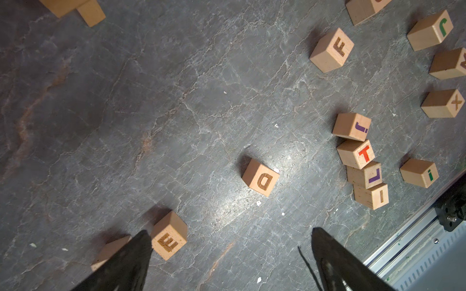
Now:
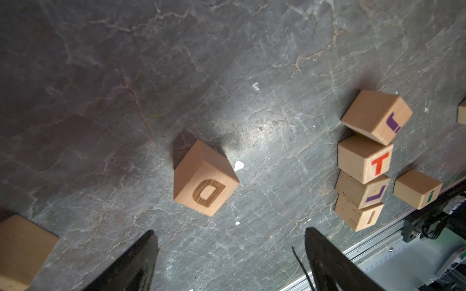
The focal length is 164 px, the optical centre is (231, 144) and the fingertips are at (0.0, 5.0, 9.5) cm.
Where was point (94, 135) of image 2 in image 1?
[206, 163]
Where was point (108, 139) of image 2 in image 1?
[212, 164]
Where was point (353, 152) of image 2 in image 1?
[345, 150]
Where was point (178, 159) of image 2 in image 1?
[243, 171]
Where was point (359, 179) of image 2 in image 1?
[357, 167]
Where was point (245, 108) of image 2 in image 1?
[273, 137]
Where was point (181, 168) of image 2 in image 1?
[246, 175]
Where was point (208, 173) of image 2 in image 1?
[263, 170]
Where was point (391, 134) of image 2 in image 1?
[363, 134]
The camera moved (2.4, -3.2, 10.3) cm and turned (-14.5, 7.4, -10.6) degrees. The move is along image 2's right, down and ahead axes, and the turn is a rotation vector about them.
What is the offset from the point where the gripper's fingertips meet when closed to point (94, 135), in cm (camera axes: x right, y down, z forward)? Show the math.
Same point in image 1: (206, 163)
Lens distortion: small
Corrected for the turn = (206, 163) rotated by (14.5, -7.4, 10.6) degrees = (184, 114)
Shift in x = 184 - 94 = 90 px
Pixels from centre = 184 - 231 = -47 px
Depth = (focal length · move right - pixels from centre · move ahead) / shift = (164 · 2.4 - (-47) · 10.3) / 90 = (393.6 - (-484.1)) / 90 = 877.7 / 90 = 9.8 cm
Right of the camera = (x - centre x) · depth / focal length = (94 - 231) · 9.8 / 164 = -8.2 cm
Down from the camera = (y - centre y) · depth / focal length = (135 - 144) · 9.8 / 164 = -0.5 cm
From the fingertips = (right, down, depth) - fingertips = (-8.2, -0.5, 9.8) - (0.0, 5.0, 9.5) = (-8.2, -5.5, 0.3) cm
Between the fingers? no
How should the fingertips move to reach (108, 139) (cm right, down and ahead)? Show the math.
Same point in image 1: (212, 164)
Lens distortion: small
Corrected for the turn = (212, 164) rotated by (14.5, -7.4, 10.6) degrees = (190, 116)
Shift in x = 190 - 108 = 82 px
Pixels from centre = 190 - 231 = -41 px
Depth = (focal length · move right - pixels from centre · move ahead) / shift = (164 · 2.4 - (-41) · 10.3) / 82 = (393.6 - (-422.3)) / 82 = 815.9 / 82 = 9.9 cm
Right of the camera = (x - centre x) · depth / focal length = (108 - 231) · 9.9 / 164 = -7.4 cm
Down from the camera = (y - centre y) · depth / focal length = (139 - 144) · 9.9 / 164 = -0.3 cm
From the fingertips = (right, down, depth) - fingertips = (-7.4, -0.3, 9.9) - (0.0, 5.0, 9.5) = (-7.4, -5.3, 0.4) cm
Between the fingers? no
